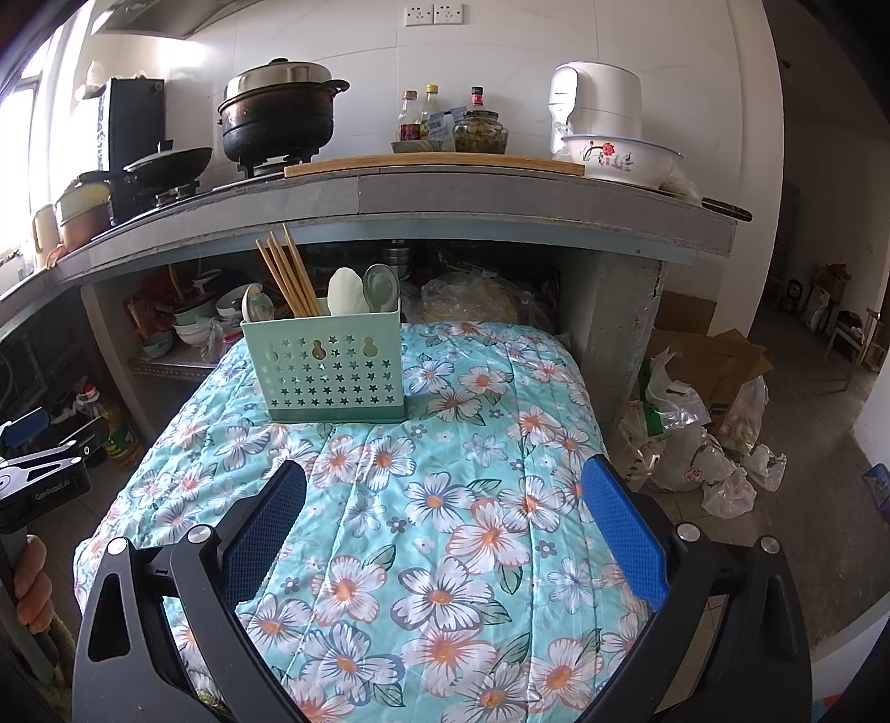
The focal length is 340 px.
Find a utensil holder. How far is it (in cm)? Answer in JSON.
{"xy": [326, 367], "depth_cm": 37.3}
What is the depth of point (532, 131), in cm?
78.5
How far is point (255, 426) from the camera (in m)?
0.39
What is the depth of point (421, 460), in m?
0.35
